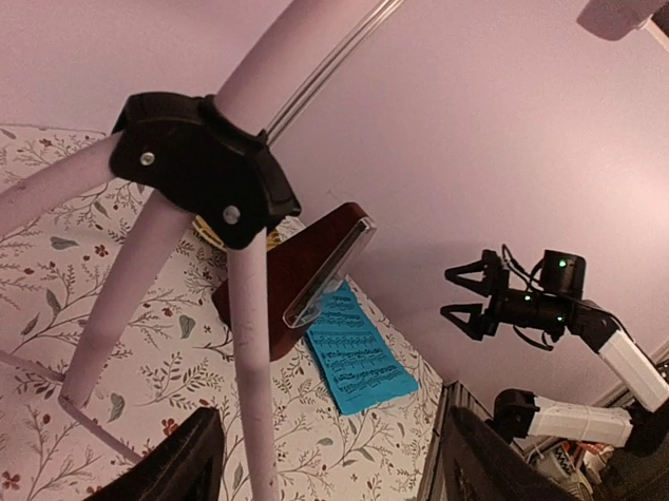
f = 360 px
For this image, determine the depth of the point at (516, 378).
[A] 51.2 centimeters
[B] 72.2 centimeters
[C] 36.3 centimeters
[B] 72.2 centimeters
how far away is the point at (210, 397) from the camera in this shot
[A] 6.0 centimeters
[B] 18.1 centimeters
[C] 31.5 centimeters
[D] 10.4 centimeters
[C] 31.5 centimeters
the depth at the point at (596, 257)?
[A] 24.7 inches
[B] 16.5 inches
[A] 24.7 inches
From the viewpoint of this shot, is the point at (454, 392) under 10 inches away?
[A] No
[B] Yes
[A] No
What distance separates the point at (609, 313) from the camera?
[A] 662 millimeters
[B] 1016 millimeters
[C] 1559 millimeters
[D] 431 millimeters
[D] 431 millimeters
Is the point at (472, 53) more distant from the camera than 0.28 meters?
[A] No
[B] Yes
[B] Yes
